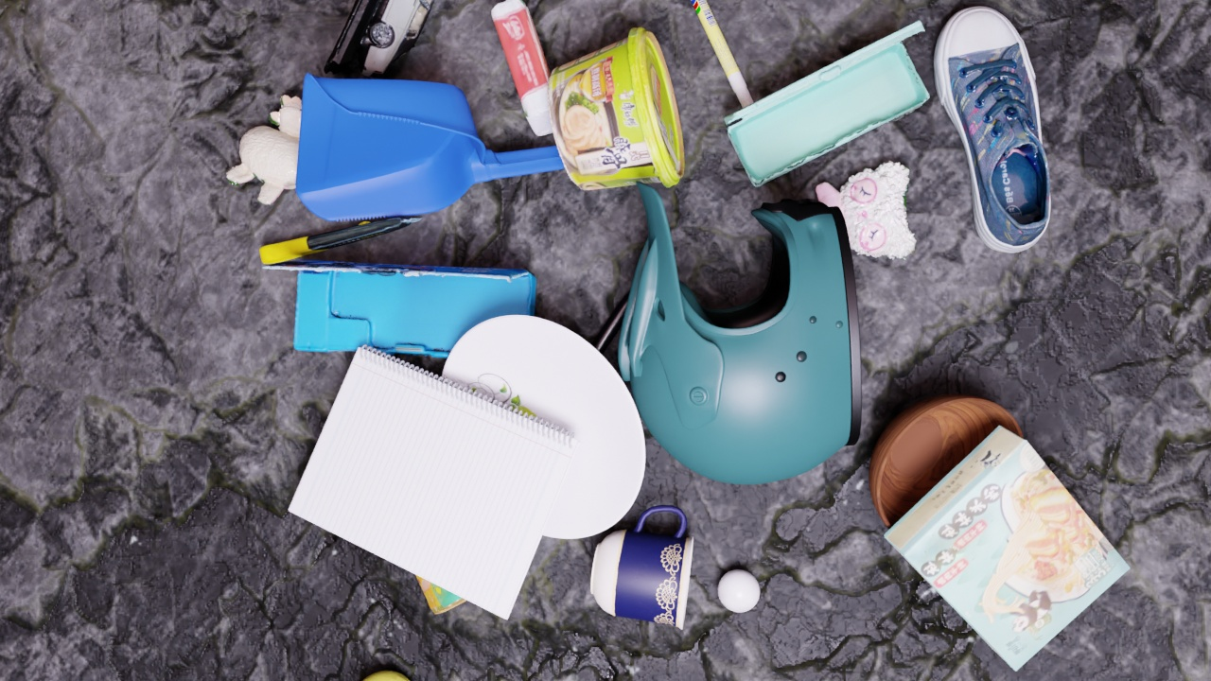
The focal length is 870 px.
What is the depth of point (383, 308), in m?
0.795
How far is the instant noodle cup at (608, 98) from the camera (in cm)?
81.3
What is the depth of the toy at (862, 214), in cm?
83.5
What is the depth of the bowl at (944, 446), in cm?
80.2
